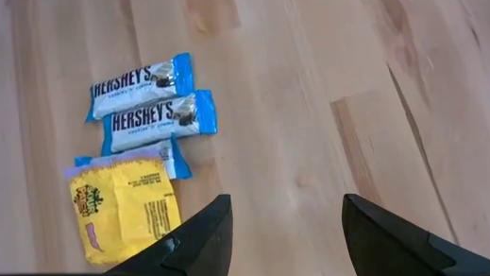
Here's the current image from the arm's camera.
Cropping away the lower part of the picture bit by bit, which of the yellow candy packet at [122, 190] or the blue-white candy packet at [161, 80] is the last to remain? The blue-white candy packet.
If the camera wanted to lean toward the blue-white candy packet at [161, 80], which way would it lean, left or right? Left.
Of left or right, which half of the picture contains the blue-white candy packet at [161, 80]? Left.
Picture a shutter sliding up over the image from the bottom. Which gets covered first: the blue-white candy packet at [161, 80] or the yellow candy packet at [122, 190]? The yellow candy packet.
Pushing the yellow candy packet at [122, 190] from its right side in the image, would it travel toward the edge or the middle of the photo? The edge.
